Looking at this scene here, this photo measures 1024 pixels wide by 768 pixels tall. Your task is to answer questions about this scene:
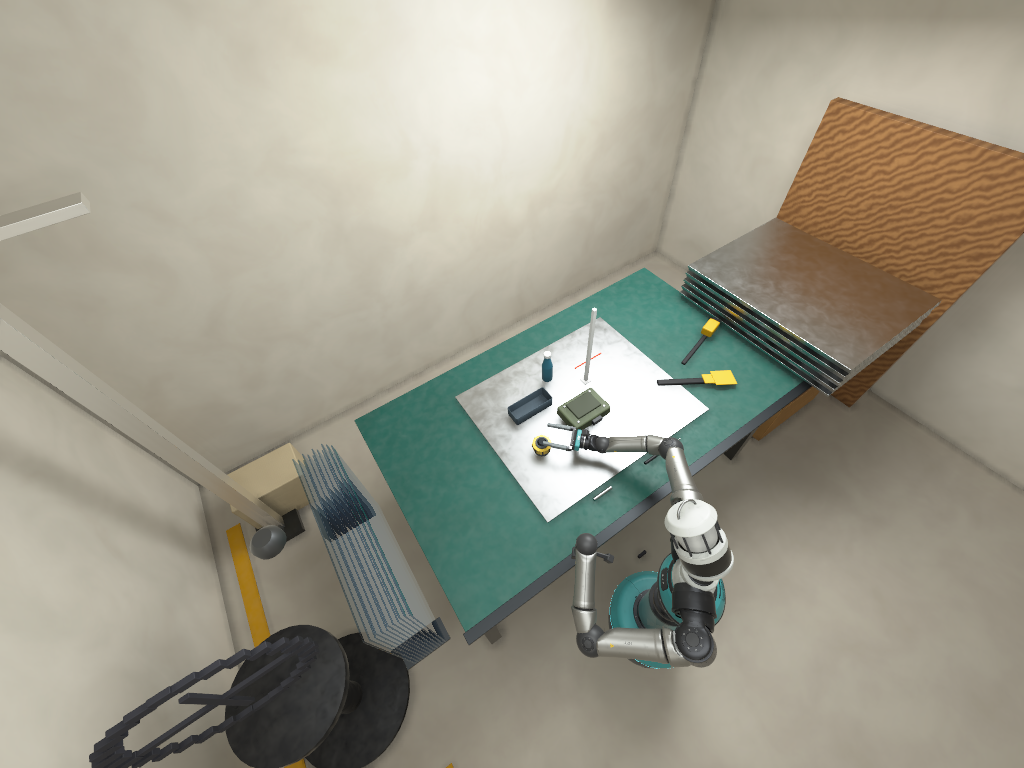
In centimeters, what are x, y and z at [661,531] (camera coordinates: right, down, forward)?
(81.8, 80.7, 236.9)

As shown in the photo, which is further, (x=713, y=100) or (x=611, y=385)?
(x=713, y=100)

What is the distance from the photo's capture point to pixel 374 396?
305.1 centimetres

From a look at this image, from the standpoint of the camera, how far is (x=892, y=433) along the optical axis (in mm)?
2645

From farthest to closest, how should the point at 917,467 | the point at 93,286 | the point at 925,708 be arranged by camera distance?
the point at 917,467
the point at 925,708
the point at 93,286

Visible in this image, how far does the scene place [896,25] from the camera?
6.398 ft

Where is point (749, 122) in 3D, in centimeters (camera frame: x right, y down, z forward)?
(147.0, -161.8, 267.8)

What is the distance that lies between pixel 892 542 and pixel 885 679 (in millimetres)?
680

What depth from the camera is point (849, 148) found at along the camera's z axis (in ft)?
6.96

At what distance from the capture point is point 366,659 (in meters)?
2.04

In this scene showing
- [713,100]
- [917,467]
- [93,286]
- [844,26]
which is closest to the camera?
[93,286]

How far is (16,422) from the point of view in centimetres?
161.2

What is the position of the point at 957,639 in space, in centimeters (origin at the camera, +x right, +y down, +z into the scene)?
(205.3, 117.8, 199.4)

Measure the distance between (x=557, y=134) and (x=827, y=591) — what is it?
281.5 cm

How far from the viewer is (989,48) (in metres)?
1.76

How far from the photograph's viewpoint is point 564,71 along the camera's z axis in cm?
227.4

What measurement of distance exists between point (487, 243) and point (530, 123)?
700 mm

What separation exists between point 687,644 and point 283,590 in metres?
2.07

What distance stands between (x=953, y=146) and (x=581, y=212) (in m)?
1.84

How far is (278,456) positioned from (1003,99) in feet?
12.38

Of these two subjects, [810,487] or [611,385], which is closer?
[611,385]

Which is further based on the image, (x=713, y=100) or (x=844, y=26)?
(x=713, y=100)

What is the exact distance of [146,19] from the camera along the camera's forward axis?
4.493 ft
